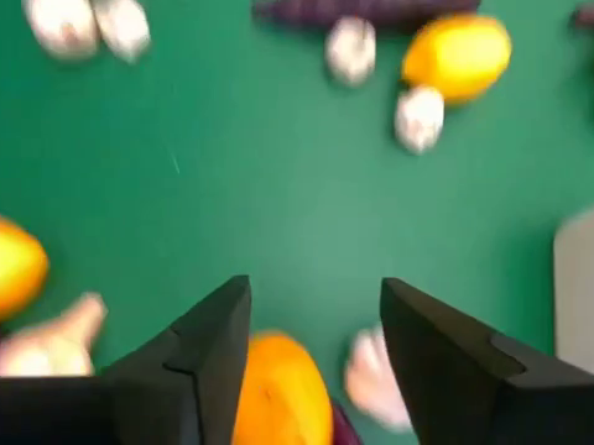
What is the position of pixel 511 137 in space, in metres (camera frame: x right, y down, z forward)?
(0.152, -0.060, 0.290)

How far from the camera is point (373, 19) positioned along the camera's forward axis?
0.29 metres

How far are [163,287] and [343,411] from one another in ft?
0.43

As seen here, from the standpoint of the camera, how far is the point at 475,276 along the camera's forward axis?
0.863ft

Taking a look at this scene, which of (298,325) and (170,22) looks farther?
(170,22)

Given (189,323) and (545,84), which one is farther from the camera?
(545,84)

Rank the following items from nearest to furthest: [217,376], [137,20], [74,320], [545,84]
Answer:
1. [217,376]
2. [74,320]
3. [137,20]
4. [545,84]

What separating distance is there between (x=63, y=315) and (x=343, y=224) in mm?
185

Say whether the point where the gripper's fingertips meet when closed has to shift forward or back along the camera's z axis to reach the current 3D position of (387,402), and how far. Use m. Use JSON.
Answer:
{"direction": "forward", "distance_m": 0.094}

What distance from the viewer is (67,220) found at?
255 millimetres

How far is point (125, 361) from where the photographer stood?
61 mm

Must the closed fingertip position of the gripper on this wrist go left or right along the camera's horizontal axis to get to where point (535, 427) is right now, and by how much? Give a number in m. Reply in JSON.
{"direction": "right", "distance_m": 0.025}

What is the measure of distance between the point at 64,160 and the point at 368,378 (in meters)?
0.24

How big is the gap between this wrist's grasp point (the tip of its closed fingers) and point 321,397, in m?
0.12

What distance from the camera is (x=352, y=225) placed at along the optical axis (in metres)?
0.27

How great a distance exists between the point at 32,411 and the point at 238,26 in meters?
0.31

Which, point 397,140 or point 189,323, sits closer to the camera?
point 189,323

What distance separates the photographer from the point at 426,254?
10.41 inches

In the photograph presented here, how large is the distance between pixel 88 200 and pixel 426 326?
24.4 cm

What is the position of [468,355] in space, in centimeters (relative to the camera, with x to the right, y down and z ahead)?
(2.9, 2.2, 6.8)

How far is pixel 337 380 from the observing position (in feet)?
0.79

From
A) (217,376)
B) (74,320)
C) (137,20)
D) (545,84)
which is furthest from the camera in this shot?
(545,84)

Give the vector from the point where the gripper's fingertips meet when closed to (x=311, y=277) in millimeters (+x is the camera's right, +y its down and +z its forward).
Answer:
(2, 16, 146)

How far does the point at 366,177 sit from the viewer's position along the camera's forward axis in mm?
275

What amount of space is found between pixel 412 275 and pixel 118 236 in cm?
19.1

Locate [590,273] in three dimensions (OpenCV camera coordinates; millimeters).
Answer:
(163, 29, 228)

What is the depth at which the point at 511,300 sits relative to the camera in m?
0.26
